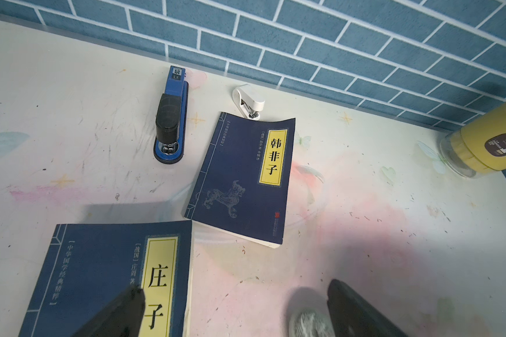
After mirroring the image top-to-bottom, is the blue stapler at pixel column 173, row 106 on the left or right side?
left
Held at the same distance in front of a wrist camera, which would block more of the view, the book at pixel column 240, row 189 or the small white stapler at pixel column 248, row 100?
the book
